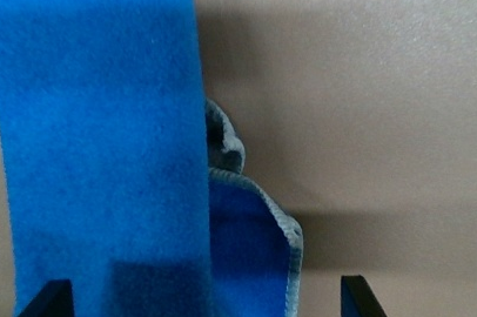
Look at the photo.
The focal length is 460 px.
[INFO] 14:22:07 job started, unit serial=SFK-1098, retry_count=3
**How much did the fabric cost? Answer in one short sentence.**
I can't tell its price from the photo.

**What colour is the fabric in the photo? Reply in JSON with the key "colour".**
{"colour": "blue"}

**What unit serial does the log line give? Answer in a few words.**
SFK-1098

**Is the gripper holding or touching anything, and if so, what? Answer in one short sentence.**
The gripper's fingers look open and don't appear to be holding anything.

**Should the end effector go left or right so it's aligned with the cloth @ (96, 153)?**
Should be left.

**From the fingertips, how far forward (along the gripper axis) is the cloth @ (96, 153)? Answer in millimeters.**
Something like 14 mm.

